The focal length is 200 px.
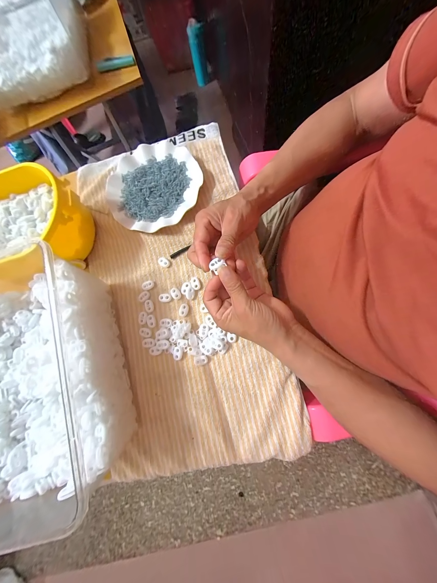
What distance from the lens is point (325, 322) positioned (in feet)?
0.868

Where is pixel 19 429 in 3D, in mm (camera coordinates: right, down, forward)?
(-279, 194, 278)

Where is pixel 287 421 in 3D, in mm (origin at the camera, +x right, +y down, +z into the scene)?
(101, 190, 290)

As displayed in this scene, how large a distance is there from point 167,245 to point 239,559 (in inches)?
45.23

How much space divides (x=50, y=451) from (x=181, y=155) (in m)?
0.500

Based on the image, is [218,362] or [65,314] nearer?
[65,314]

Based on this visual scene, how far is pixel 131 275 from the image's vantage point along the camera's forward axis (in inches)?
14.70

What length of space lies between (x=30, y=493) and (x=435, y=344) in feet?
1.537

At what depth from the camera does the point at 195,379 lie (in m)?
0.325

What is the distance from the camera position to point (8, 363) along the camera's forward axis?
29.2cm

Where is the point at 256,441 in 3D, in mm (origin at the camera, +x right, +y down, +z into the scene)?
(56, 222, 292)

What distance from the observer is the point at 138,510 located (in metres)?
0.782

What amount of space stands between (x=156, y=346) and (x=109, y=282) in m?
0.154

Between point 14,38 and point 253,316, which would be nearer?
point 253,316

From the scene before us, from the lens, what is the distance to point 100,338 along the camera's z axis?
29.3 cm

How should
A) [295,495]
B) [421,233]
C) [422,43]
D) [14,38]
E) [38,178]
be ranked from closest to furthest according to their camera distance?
1. [421,233]
2. [422,43]
3. [38,178]
4. [14,38]
5. [295,495]

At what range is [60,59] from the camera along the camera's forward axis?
43.8 cm

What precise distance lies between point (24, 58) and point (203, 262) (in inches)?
27.63

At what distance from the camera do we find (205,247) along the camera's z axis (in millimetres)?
266

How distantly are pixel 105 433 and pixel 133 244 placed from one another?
307 millimetres

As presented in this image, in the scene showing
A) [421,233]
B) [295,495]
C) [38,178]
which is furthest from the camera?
[295,495]

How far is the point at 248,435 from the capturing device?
0.295m

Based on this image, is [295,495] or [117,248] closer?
[117,248]
